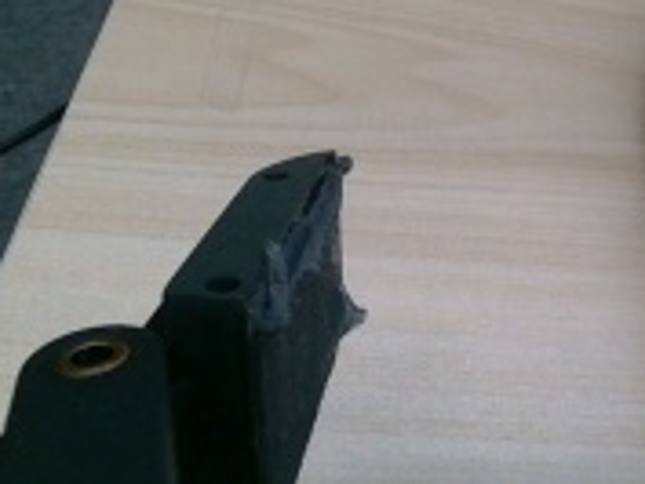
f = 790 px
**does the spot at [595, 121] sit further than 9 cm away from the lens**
yep

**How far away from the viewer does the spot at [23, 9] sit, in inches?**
45.5 in

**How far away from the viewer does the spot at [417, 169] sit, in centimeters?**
18.4 cm

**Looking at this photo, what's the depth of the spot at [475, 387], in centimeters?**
15.0 cm

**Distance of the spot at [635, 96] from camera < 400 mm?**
yep

